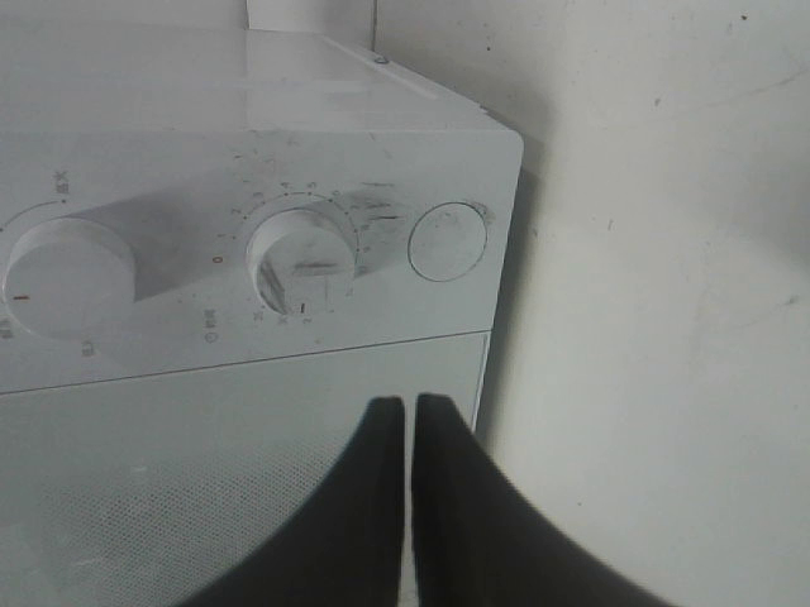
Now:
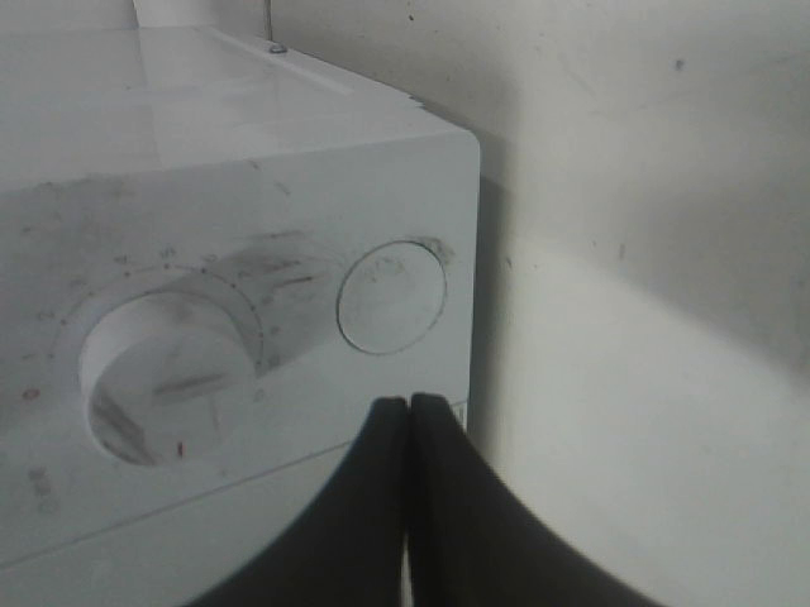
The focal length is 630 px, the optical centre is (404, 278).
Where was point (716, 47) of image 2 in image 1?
[673, 93]
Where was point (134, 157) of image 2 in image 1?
[300, 122]
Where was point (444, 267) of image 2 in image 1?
[487, 226]
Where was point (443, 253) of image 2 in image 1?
[487, 216]
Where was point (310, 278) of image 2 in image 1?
[395, 217]
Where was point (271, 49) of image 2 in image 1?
[376, 60]
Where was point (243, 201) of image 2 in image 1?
[362, 158]
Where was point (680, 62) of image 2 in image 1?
[653, 100]
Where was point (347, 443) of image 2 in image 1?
[401, 342]
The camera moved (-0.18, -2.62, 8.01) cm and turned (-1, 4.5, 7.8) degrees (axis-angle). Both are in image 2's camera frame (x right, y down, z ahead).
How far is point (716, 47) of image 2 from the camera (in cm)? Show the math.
In image 1: (673, 93)
Lens distortion: small
Without the rotation = (673, 93) rotated by (1, -4.5, -7.8) degrees = (590, 56)
Disparity in x = 590 - 716 = -126 px
Pixels from centre = 590 - 404 = 186 px
Depth = (focal length × move right - pixels from centre × move ahead) / disparity = (630 × (-0.18) - 186 × 8.01) / (-126) = (-113.4 - 1489.86) / (-126) = -1603.26 / (-126) = 12.7 cm
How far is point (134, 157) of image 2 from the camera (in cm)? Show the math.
In image 1: (300, 122)
Lens distortion: small
Without the rotation = (300, 122) rotated by (1, -4.5, -7.8) degrees = (226, 127)
Disparity in x = 226 - 134 = 92 px
Pixels from centre = 226 - 404 = -178 px
Depth = (focal length × move right - pixels from centre × move ahead) / disparity = (630 × (-0.18) - (-178) × 8.01) / 92 = (-113.4 - (-1425.78)) / 92 = 1312.38 / 92 = 14.3 cm
